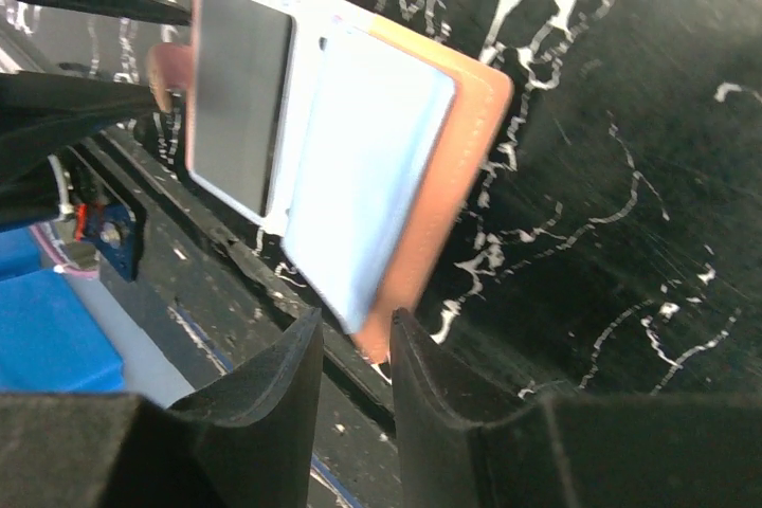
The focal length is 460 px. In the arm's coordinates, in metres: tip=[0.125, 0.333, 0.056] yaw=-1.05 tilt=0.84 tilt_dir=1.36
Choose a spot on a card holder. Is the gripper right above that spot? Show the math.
Card holder: at (383, 100)
Going straight down, the gripper lands at: (379, 303)
Offset right in the image ≈ -0.002 m
Offset up in the image ≈ 0.065 m
Image right, in the arm's axes = (cos(yaw), sin(yaw)) = (cos(-1.05), sin(-1.05)) = (0.498, -0.867)
Image up, in the arm's axes = (-sin(yaw), cos(yaw)) = (0.867, 0.498)
Move = offset right × image right + offset up × image up = -0.002 × (0.498, -0.867) + 0.065 × (0.867, 0.498) = (0.055, 0.034) m
Target = tip + move = (0.125, 0.333) + (0.055, 0.034) = (0.180, 0.367) m
Length of the move = √(0.055² + 0.034²) = 0.065 m
Lined up (within 0.02 m)? 0.065 ≥ 0.02, so no
